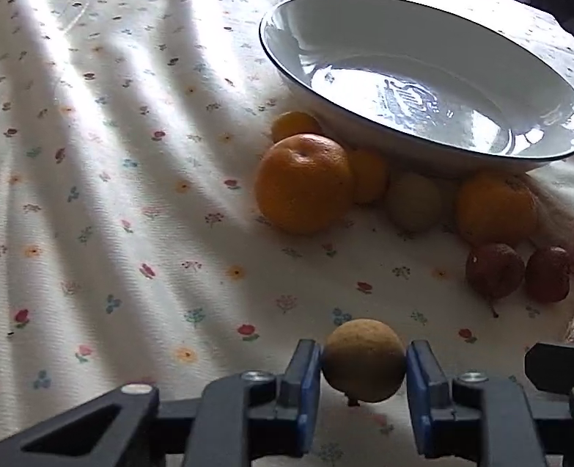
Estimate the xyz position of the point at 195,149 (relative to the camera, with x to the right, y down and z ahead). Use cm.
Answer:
(-4.6, -4.1, 26.6)

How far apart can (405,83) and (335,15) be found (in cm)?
6.9

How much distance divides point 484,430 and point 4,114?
27.8 centimetres

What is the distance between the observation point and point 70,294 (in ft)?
0.63

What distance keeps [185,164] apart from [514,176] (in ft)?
0.51

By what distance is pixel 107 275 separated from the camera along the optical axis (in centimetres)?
19.8

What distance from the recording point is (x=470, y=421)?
0.09m

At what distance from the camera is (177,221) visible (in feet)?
0.75

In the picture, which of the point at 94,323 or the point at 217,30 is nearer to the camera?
the point at 94,323

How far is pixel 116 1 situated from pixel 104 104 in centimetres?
15.7

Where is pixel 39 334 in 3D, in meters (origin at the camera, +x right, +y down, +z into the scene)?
(-0.089, 0.035, 0.178)

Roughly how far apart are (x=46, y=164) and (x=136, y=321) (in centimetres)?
10.1

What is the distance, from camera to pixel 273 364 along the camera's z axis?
184 millimetres

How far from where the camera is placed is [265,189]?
0.22m

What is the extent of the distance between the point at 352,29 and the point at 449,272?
0.20 metres

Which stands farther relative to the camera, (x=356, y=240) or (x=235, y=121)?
(x=235, y=121)

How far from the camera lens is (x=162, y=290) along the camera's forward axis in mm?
200

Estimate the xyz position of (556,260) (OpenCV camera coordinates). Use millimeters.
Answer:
(118, 12, 220)

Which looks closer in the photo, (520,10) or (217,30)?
(217,30)

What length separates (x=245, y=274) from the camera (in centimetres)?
21.5

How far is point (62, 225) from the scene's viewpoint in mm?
214

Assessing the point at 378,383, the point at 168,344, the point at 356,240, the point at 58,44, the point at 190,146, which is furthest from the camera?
the point at 58,44

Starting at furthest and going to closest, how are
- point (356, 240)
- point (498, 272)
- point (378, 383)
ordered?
point (356, 240) > point (498, 272) > point (378, 383)
